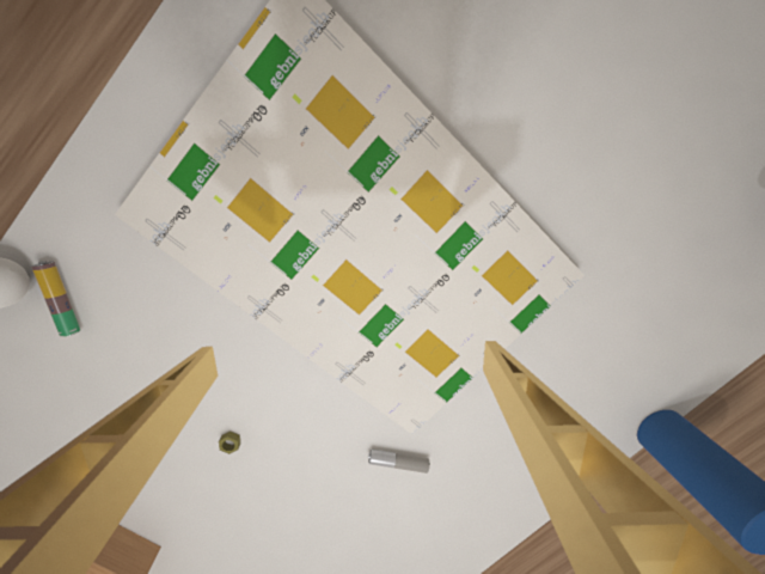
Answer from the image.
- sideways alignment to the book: Left 8 millimetres.
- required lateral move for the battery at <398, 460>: Right.
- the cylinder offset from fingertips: Right 211 millimetres, then down 124 millimetres, then forward 71 millimetres.
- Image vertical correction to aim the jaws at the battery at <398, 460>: Down.
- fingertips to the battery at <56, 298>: 204 millimetres.
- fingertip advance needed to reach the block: 90 millimetres.
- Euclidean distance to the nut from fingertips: 197 millimetres.
